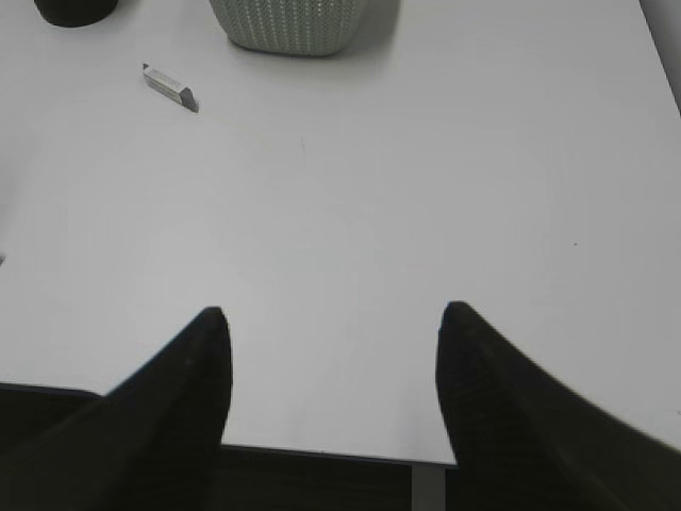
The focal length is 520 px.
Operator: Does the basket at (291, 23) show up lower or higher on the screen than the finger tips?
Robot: In the image, the basket at (291, 23) appears higher than the finger tips.
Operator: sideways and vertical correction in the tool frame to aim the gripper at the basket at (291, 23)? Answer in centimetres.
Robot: Move 3.2 centimetres to the left and 5.4 centimetres up.
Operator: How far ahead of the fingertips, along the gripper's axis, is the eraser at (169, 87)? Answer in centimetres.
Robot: Still 35.6 centimetres.
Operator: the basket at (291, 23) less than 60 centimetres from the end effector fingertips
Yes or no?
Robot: yes
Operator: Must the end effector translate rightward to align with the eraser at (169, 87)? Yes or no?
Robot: no
